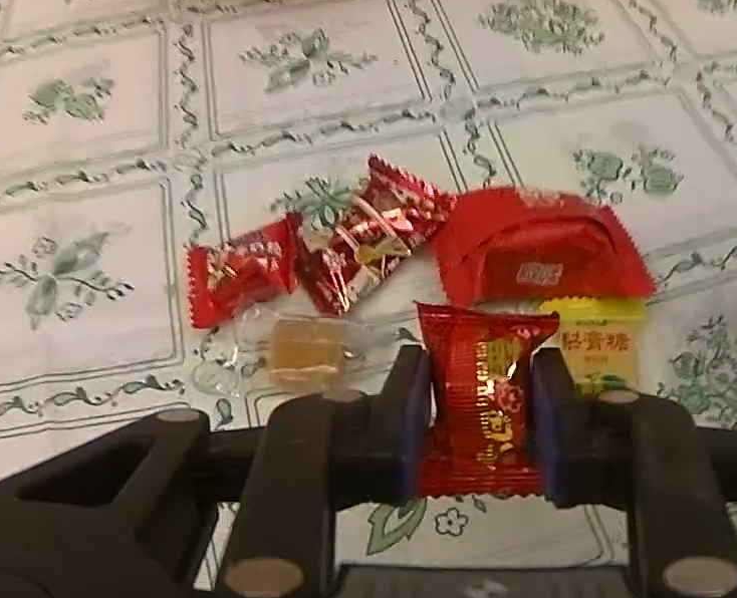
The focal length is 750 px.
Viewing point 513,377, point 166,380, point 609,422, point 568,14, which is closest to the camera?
point 609,422

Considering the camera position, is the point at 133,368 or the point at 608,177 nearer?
the point at 133,368

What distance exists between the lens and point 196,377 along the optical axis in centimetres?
21.9

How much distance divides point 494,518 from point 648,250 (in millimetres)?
105

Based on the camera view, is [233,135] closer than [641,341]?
No

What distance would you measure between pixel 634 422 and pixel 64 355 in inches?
7.20

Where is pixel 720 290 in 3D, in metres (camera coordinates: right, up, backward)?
(0.114, 0.000, -0.226)

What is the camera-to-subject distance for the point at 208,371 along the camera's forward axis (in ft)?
0.723

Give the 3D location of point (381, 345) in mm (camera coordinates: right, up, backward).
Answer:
(3, -14, -222)

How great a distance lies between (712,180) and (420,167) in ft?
0.352

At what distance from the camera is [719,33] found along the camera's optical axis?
0.962 feet

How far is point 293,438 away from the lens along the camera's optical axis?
9.4cm

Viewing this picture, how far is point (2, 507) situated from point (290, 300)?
159mm

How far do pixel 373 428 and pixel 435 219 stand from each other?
13.2cm

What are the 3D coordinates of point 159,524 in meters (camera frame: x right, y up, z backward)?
(-0.024, -0.026, -0.080)

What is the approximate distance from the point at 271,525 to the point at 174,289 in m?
0.170

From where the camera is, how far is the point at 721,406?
205 millimetres

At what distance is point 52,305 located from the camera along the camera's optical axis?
232mm

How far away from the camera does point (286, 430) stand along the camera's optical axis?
96 mm

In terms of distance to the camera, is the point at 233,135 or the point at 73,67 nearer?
the point at 233,135

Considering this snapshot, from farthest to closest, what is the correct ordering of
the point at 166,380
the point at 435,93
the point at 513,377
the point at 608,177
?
the point at 435,93 → the point at 608,177 → the point at 166,380 → the point at 513,377

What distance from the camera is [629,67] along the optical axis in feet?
0.926

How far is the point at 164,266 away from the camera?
0.240m
